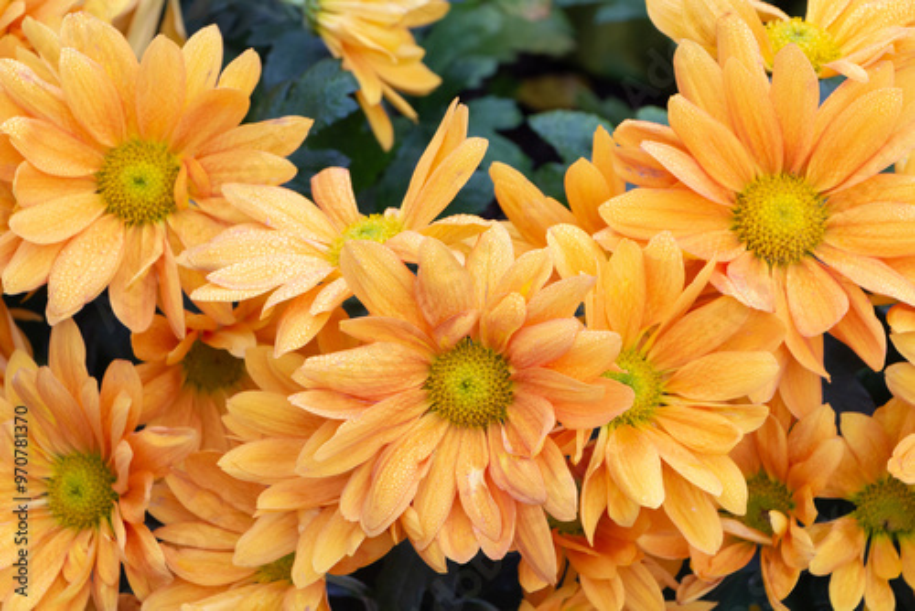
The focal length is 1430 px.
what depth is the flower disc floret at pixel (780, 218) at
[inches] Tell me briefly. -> Looks like 11 inches.
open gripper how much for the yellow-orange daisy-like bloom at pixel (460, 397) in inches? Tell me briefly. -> Somewhere near 2 inches.
